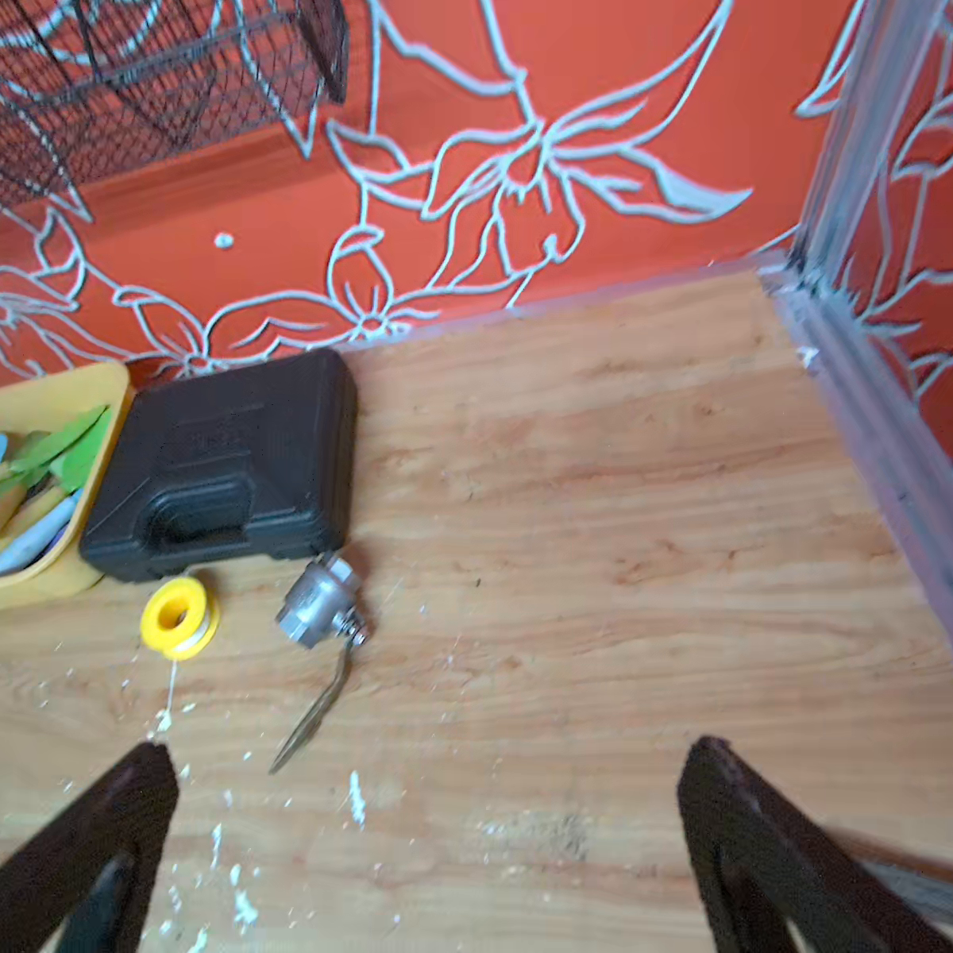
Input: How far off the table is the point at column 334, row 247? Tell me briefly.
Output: It's 8.1 centimeters up.
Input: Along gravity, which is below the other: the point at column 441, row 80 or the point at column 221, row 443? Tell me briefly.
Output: The point at column 221, row 443 is lower.
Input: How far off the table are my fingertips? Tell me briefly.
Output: The drop is 28.3 centimeters.
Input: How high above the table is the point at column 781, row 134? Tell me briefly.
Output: Its height is 8.1 centimeters.
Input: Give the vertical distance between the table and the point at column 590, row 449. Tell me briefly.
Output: It's 0.0 centimeters up.
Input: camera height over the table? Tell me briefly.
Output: It's 38.7 centimeters up.
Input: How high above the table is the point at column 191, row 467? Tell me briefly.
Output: Its height is 6.5 centimeters.
